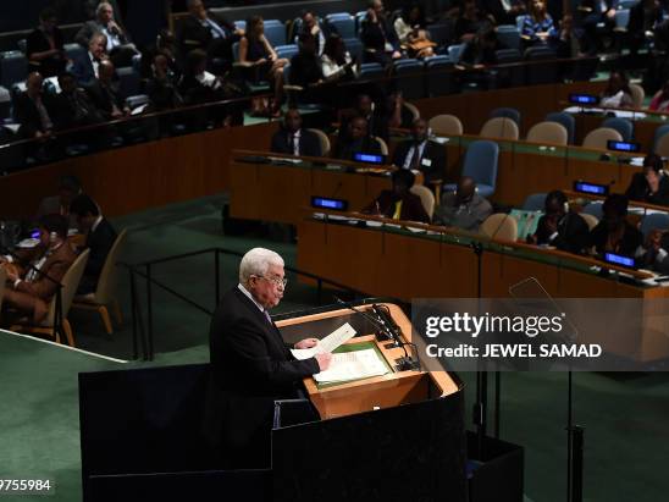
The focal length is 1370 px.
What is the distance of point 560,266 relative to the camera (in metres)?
9.39

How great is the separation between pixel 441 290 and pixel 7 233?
3448 mm

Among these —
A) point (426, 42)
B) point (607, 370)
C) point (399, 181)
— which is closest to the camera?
point (607, 370)

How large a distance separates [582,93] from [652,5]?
341 centimetres

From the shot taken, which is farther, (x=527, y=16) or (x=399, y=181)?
(x=527, y=16)

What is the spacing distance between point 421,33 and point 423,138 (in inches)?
248

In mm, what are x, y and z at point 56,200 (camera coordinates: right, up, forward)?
(-2345, 423, 11603)

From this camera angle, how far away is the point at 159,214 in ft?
45.1

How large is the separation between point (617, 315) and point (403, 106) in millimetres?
5782

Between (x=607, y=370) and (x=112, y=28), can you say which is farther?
(x=112, y=28)

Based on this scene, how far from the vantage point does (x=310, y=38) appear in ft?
51.1

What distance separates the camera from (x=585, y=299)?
30.1ft

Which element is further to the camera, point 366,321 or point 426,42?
point 426,42

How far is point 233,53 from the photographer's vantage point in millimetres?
16556

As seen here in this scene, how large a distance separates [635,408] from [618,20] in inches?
512

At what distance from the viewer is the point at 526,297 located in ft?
21.8

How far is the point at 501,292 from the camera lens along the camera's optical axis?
9.81 meters

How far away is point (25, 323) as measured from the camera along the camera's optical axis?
9797 mm

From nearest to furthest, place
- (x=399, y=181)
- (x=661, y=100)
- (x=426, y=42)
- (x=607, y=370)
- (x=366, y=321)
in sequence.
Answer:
(x=366, y=321), (x=607, y=370), (x=399, y=181), (x=661, y=100), (x=426, y=42)

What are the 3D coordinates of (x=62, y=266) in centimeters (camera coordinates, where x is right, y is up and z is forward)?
(-196, -11, 991)

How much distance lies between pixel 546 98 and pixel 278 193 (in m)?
5.56

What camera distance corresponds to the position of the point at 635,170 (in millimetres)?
12333

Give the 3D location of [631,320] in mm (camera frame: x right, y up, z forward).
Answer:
(1921, -450, 8854)
